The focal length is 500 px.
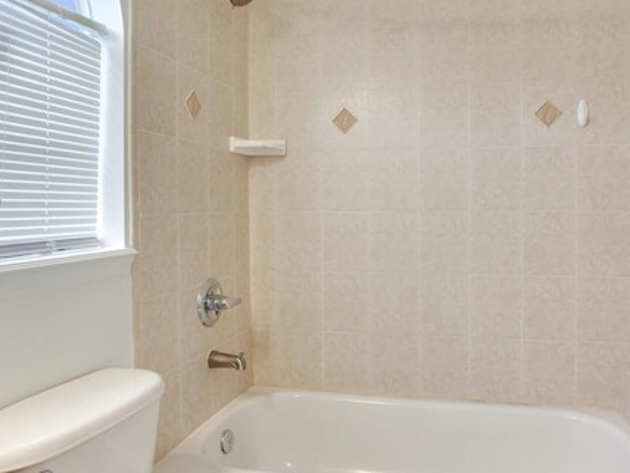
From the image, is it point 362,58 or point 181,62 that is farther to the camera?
point 362,58

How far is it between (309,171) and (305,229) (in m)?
0.25

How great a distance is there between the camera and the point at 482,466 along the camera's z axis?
1926 mm

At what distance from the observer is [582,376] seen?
73.5 inches

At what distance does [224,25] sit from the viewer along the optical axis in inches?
77.3

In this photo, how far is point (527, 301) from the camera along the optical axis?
1.90 metres

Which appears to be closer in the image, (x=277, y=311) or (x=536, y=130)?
(x=536, y=130)

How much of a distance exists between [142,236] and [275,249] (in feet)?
2.52

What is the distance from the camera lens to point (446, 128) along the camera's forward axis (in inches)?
76.6

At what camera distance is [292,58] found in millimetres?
2122

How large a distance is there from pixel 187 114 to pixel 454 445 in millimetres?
1598

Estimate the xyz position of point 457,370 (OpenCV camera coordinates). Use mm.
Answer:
(586, 549, 2011)

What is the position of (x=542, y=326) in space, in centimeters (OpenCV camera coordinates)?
(90, 36, 189)

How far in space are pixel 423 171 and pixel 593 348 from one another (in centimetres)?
96

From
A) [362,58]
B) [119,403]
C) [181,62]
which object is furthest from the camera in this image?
[362,58]

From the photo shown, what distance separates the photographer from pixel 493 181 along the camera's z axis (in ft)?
6.25

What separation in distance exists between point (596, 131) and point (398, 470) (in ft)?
5.08

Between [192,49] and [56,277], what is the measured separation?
3.02ft

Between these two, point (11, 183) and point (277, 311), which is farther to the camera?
point (277, 311)

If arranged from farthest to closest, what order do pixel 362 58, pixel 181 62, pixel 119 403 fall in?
pixel 362 58, pixel 181 62, pixel 119 403

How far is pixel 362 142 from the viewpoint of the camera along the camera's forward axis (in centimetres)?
205

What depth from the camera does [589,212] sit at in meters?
1.81

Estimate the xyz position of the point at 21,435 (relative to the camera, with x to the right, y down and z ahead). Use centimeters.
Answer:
(-52, 35, 97)
